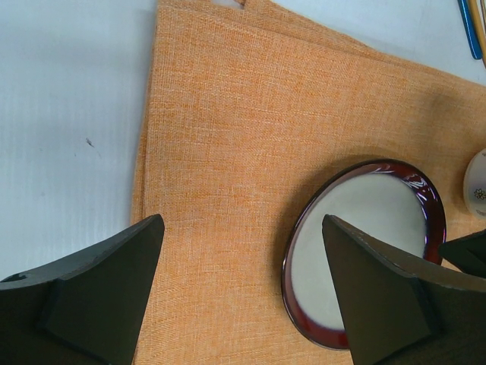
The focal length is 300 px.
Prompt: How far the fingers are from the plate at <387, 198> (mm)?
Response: 219 mm

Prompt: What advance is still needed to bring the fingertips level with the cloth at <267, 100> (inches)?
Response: 5 in

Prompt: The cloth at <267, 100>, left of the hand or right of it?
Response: Right

